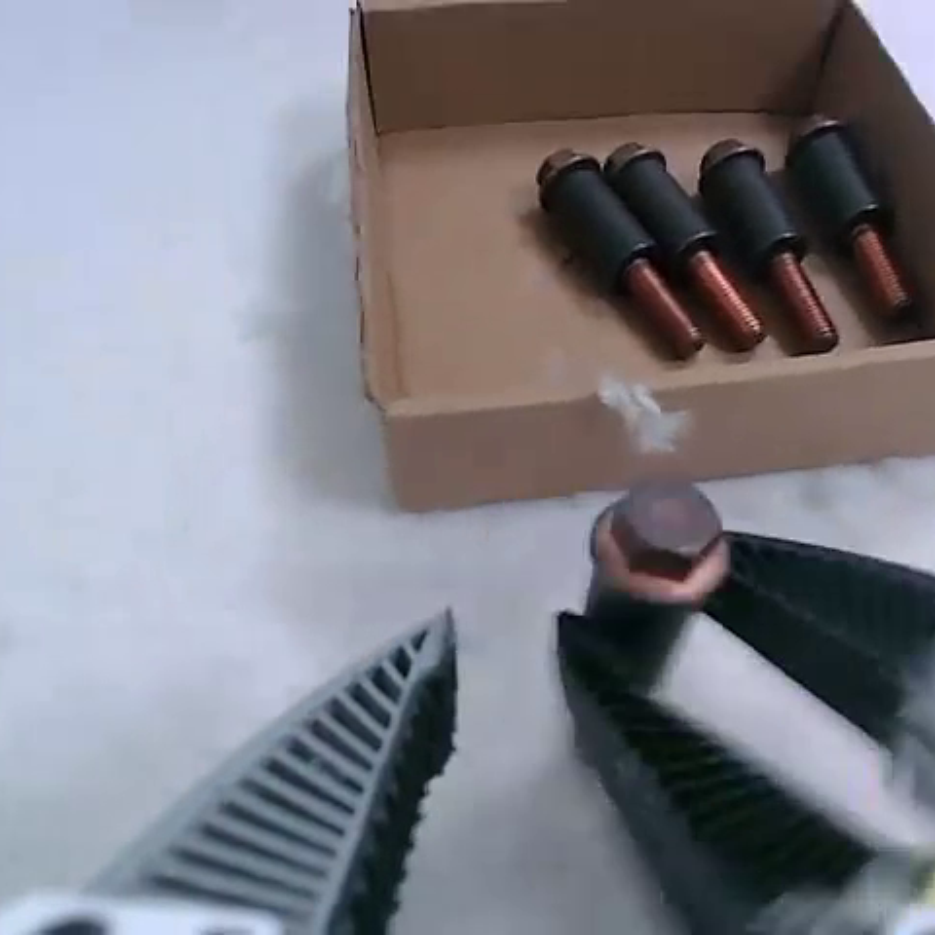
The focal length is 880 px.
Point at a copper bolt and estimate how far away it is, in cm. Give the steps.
Pixel: (649, 293)
Edge pixels: (630, 266), (693, 353)
Span in pixels = √((693 - 630)² + (353 - 266)²) = 107 px
Physical span ≈ 2.9 cm
Distance from the camera = focal length · physical span / span in pixels = 880 · 2.9 / 107 = 23.9 cm
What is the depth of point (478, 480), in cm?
19.5
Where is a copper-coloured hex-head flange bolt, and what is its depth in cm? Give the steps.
Pixel: (597, 224)
Edge pixels: (595, 274), (648, 236)
Span in pixels = √((648 - 595)² + (274 - 236)²) = 65 px
Physical span ≈ 1.7 cm
Distance from the camera = focal length · physical span / span in pixels = 880 · 1.7 / 65 = 23.0 cm
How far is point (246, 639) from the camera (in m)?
0.189
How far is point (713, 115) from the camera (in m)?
0.280
